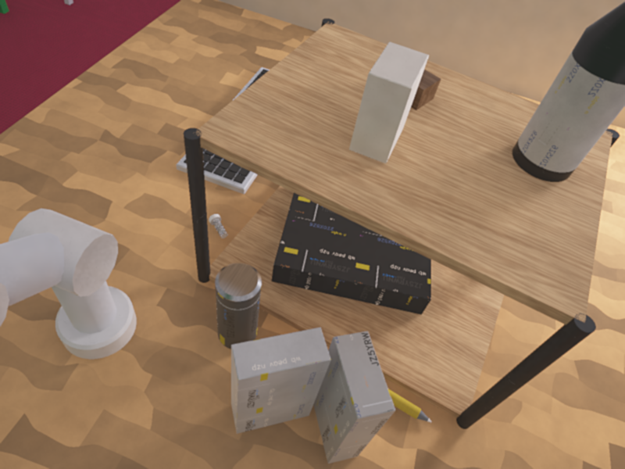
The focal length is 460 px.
3D distance between the box at column 349, row 260 and the bolt at column 218, row 225 ... 8.6 inches.
depth reading for the box at column 349, row 260 ... 26.3 inches.
nearer of the can at column 237, row 303 and the bolt at column 218, row 225 ... The can.
